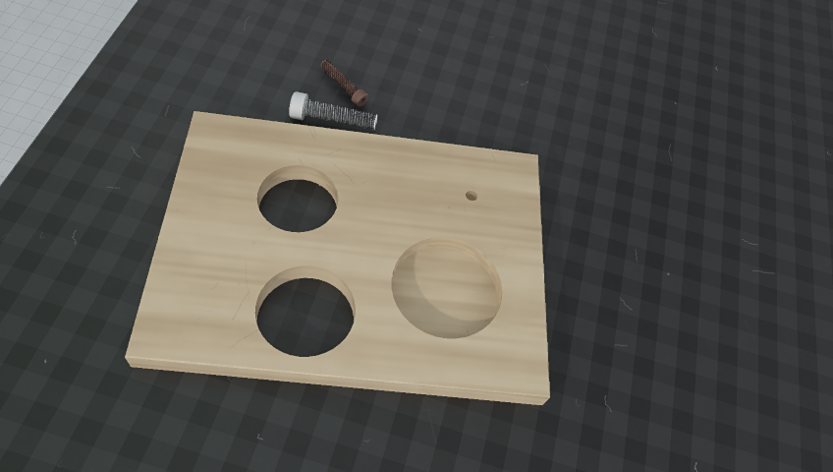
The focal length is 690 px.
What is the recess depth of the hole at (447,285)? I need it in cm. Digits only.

0.9

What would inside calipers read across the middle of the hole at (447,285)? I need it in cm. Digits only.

4.6

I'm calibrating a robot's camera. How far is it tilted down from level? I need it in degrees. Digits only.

59

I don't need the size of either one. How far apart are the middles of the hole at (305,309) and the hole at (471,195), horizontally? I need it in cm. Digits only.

9.1

